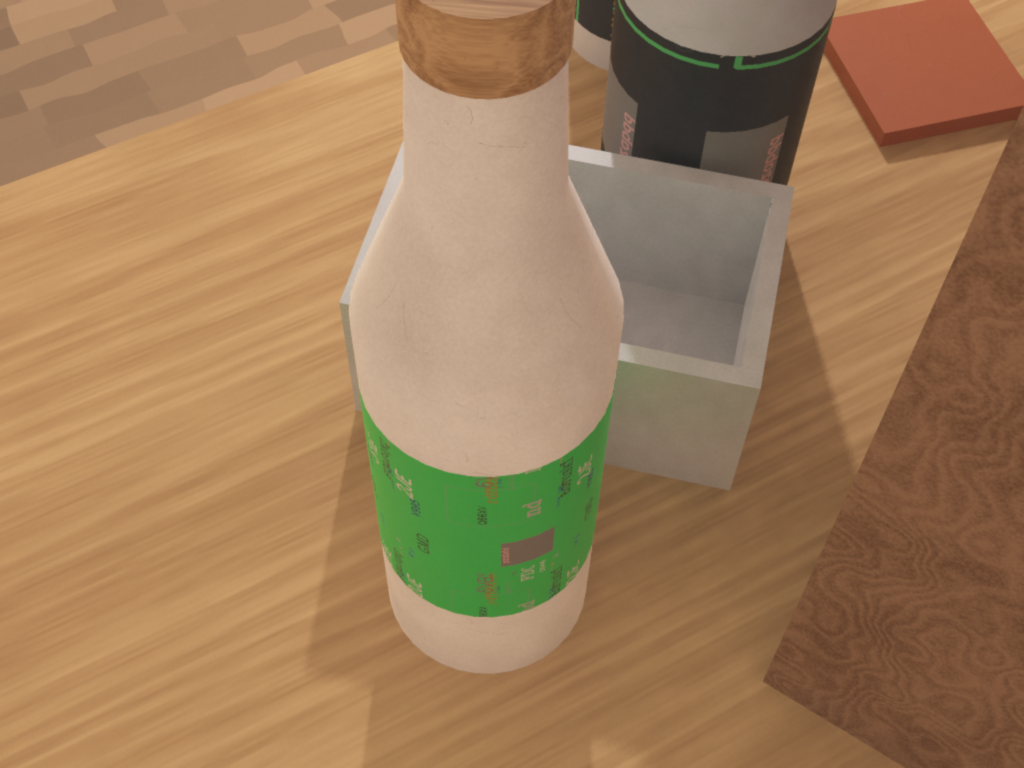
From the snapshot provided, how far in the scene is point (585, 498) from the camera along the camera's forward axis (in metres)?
0.330

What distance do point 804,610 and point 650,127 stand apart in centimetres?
16.1

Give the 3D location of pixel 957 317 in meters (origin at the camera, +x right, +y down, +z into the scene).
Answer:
(0.079, -0.012, 0.240)

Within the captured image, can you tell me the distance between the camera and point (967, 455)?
0.265m

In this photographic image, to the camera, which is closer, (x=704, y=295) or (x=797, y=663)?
(x=797, y=663)

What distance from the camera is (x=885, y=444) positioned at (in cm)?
27.8

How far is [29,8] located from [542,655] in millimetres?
1758

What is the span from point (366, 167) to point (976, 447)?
11.60 inches

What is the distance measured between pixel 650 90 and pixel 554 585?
15.6 centimetres

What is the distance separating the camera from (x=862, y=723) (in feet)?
1.228

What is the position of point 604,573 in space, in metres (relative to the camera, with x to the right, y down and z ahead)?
(0.028, 0.058, 0.410)

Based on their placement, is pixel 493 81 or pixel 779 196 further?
pixel 779 196

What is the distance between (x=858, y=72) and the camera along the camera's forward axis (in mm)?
522

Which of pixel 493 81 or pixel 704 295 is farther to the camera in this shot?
pixel 704 295

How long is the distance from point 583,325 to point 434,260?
0.036 m

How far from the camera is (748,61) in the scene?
390mm

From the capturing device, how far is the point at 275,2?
6.257 ft

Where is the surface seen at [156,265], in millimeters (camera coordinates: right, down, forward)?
(-125, -42, 474)

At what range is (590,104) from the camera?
0.521 meters

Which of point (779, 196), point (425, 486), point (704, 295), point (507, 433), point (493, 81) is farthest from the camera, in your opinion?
point (704, 295)

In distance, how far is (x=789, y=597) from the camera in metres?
0.407

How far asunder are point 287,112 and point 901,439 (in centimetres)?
31.6

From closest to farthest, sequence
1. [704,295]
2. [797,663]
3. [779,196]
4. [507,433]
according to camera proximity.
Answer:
[507,433] < [797,663] < [779,196] < [704,295]
